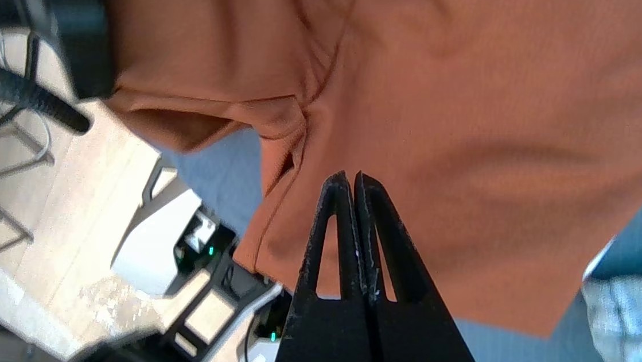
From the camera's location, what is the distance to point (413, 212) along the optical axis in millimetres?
208

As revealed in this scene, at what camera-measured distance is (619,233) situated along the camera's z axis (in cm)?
19.7

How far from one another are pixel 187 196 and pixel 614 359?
2.162 feet

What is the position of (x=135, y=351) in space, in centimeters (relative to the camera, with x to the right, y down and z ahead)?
(-26.2, 24.0, 51.5)

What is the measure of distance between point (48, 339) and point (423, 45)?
214.7 centimetres

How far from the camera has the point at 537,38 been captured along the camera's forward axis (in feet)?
0.556

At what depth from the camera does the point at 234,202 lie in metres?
0.256

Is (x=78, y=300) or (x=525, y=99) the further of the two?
(x=78, y=300)

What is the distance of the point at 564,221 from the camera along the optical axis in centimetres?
18.5

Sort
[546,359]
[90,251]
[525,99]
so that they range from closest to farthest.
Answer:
1. [525,99]
2. [546,359]
3. [90,251]

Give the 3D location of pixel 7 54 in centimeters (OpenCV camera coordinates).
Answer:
(-96.8, -39.0, 113.5)

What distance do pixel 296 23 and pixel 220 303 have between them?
731mm

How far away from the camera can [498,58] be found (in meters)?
0.178

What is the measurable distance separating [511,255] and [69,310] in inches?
72.81

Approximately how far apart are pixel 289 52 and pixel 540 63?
122mm

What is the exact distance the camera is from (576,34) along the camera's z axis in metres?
0.164

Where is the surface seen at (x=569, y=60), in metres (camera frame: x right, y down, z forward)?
(0.114, -0.055, 0.168)

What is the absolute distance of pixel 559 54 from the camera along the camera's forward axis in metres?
0.169

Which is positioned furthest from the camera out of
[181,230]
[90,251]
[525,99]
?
[90,251]

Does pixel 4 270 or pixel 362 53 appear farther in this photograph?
pixel 4 270

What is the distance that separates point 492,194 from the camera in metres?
0.193

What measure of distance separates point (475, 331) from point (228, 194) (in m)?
0.196

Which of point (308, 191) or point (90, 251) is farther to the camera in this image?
point (90, 251)
